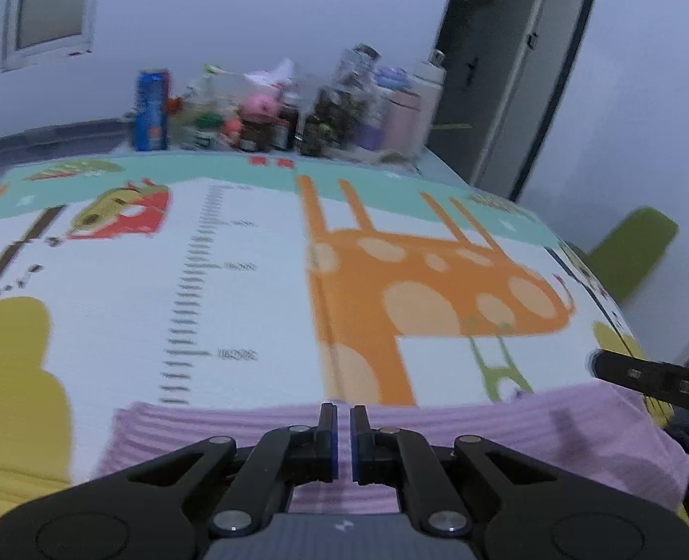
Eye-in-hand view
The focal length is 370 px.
Input: Which is nearer to the camera, would you say: the spot at pixel [168, 362] or the spot at pixel [544, 203]?
Output: The spot at pixel [168, 362].
Input: distance from the spot at pixel [527, 108] to the spot at pixel [168, 362]?
Output: 2013 millimetres.
Input: For the spot at pixel [527, 108] and the spot at pixel [50, 158], whose distance to the camera is larger?
Output: The spot at pixel [527, 108].
